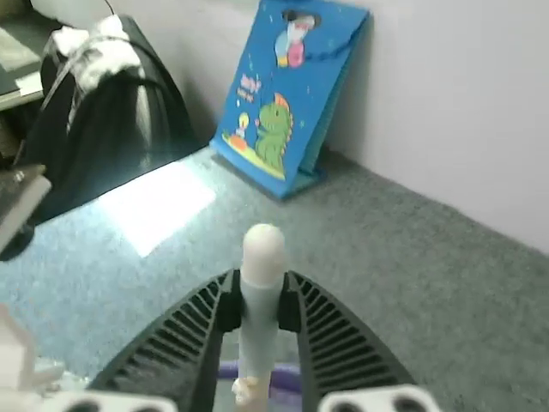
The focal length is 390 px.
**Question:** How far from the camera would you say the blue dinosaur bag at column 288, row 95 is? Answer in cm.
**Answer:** 53.5

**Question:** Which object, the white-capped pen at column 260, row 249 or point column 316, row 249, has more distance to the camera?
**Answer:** point column 316, row 249

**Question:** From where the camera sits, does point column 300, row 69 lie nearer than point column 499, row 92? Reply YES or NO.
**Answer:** NO

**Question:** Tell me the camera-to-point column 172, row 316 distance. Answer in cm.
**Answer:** 9.9

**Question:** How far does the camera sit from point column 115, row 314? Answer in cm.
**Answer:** 41.6

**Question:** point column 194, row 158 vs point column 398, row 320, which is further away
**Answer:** point column 194, row 158

